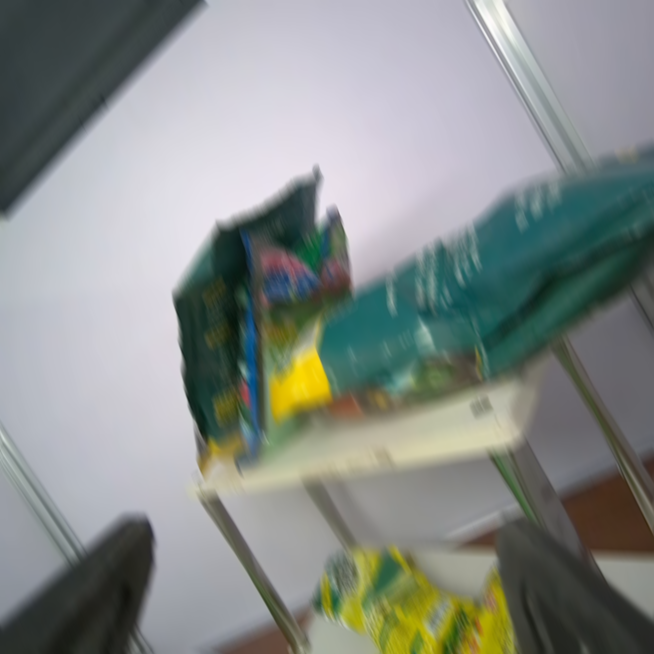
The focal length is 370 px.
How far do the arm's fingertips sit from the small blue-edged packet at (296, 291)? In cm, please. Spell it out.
Twenty-seven centimetres.
